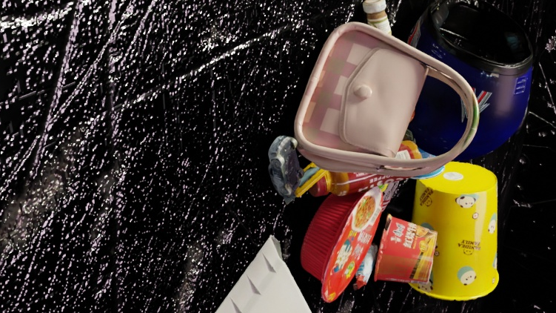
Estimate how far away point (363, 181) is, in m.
0.982
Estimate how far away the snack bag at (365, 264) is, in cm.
132.6
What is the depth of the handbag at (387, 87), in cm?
90.1
